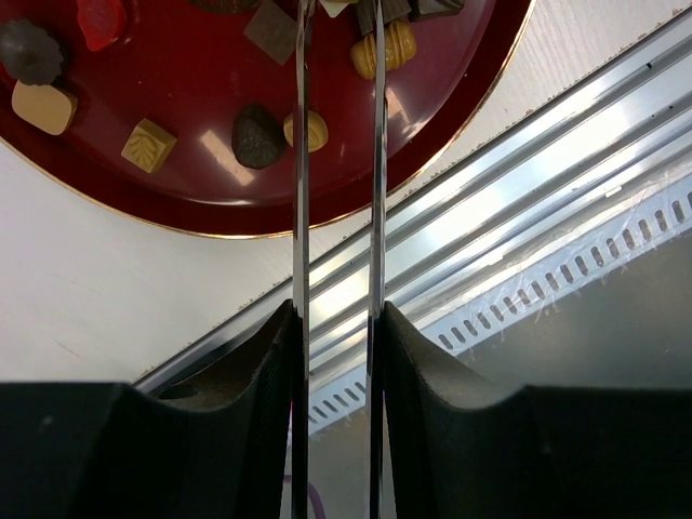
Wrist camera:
To move the red plate located at [184, 69] farther from the frame's centre, would a right or left pan of the camera help?
Right
If I poke the red plate located at [184, 69] on its left side, will it slide toward the centre of the photo?
Yes
